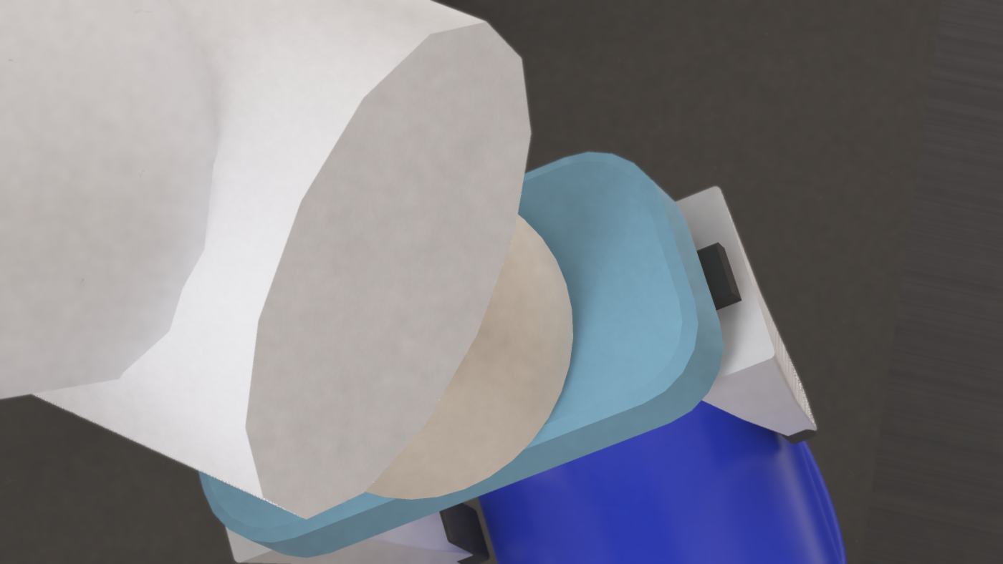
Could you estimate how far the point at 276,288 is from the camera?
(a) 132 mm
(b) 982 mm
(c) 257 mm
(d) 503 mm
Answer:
d
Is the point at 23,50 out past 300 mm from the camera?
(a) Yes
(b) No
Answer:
a
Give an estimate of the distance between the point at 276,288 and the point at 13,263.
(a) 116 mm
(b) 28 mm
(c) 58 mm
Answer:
c
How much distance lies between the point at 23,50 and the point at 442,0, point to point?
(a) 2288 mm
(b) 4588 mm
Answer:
a
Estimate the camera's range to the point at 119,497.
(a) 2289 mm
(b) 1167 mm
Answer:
a
